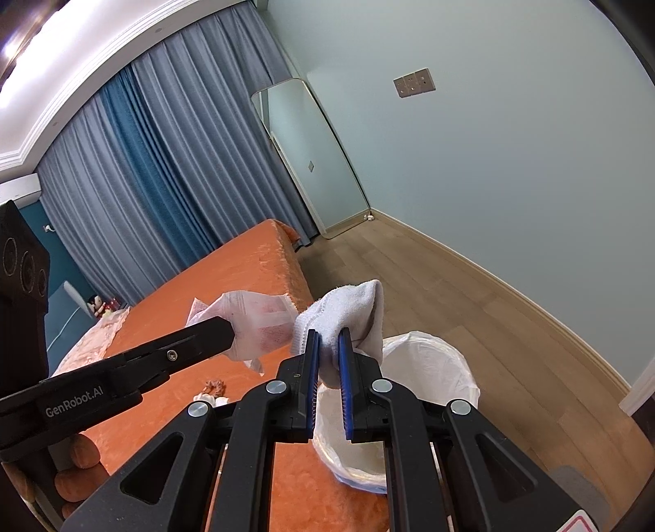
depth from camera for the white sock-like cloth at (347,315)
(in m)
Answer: Its depth is about 0.12 m.
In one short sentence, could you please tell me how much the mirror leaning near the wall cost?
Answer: I can't tell the mirror's price from a photo.
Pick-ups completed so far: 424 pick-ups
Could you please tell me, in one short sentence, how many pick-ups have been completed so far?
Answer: So far, 424 pick-ups have been completed.
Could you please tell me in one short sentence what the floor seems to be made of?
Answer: The floor seems to be made of wood or a wood-look laminate.
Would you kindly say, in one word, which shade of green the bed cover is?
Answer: Orange
